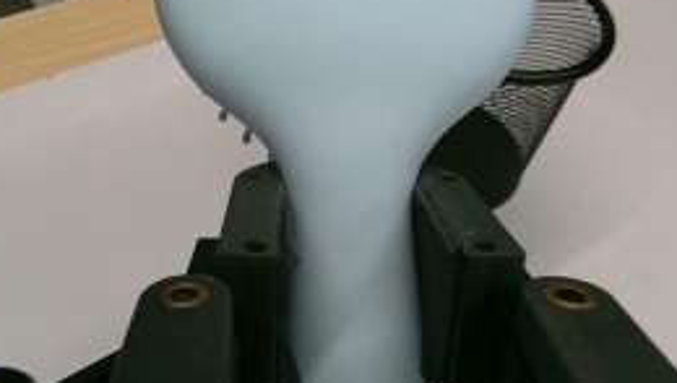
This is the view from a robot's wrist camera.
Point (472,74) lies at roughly 10.3 cm from the camera.
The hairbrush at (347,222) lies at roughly 10.1 cm from the camera.
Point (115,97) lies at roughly 32.5 cm from the camera.
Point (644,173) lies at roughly 33.4 cm from the camera.
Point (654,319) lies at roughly 27.7 cm from the camera.
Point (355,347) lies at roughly 9.4 cm from the camera.
